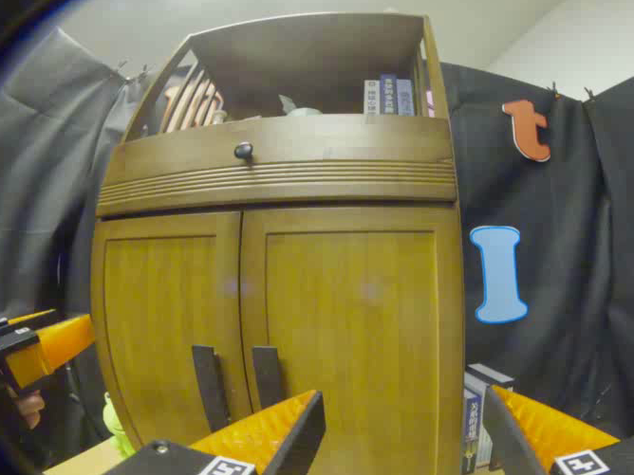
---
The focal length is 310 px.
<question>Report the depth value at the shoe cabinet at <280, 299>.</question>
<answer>approx. 14.8 inches</answer>
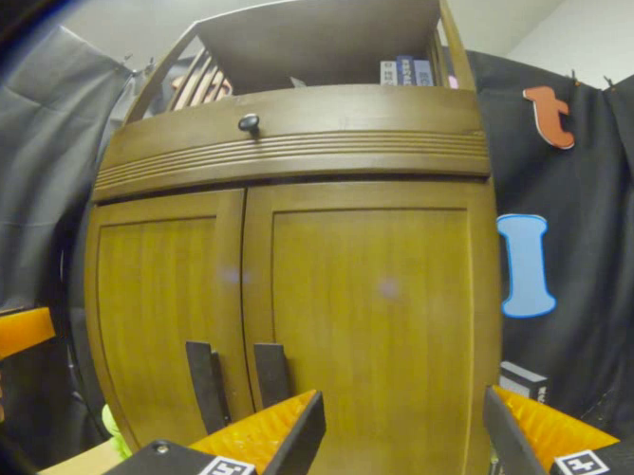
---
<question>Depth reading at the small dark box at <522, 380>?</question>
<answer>approx. 16.1 inches</answer>
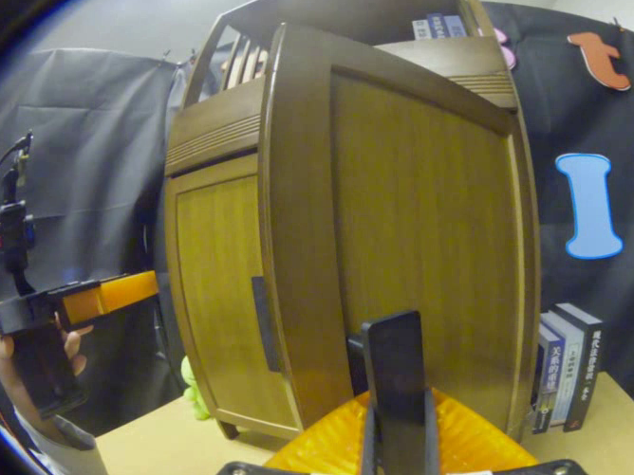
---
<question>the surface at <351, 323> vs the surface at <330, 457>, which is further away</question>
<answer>the surface at <351, 323></answer>
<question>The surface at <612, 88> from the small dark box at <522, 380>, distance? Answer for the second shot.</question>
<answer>approx. 53.3 inches</answer>
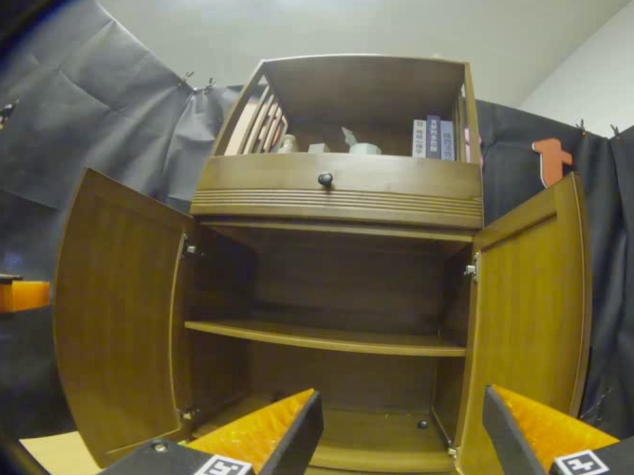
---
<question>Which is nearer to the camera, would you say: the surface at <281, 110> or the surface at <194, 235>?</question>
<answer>the surface at <194, 235></answer>
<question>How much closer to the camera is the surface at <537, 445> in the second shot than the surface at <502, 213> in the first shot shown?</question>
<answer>28.2 inches</answer>
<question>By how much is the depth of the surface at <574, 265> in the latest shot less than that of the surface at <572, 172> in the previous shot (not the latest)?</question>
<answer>14.3 inches</answer>
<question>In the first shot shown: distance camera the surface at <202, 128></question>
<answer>approx. 17.1 inches</answer>
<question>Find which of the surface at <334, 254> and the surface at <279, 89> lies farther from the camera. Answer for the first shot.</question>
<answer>the surface at <279, 89></answer>
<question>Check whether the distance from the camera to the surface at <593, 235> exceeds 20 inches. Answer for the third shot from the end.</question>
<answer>yes</answer>
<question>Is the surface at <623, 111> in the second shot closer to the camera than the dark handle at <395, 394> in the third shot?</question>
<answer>no</answer>
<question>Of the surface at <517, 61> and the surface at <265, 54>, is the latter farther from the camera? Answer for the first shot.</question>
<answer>no</answer>
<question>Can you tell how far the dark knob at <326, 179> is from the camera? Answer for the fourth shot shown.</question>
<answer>approx. 21.2 inches</answer>
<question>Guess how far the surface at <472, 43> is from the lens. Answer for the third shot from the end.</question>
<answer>approx. 72.6 inches</answer>
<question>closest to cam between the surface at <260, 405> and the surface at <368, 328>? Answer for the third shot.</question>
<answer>the surface at <368, 328></answer>
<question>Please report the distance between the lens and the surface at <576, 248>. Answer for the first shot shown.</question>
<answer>approx. 26.8 inches</answer>
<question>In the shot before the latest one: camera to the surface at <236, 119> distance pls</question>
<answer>approx. 17.4 inches</answer>
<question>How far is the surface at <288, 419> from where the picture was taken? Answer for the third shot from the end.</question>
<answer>approx. 4.6 inches</answer>
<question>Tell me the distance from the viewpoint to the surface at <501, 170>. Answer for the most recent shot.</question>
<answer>approx. 36.6 inches</answer>
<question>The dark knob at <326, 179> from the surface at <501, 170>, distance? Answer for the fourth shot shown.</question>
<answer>approx. 30.1 inches</answer>
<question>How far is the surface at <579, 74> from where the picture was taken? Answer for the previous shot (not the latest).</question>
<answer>approx. 20.2 inches</answer>
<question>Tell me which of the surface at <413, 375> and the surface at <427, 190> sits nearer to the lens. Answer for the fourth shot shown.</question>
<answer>the surface at <427, 190></answer>
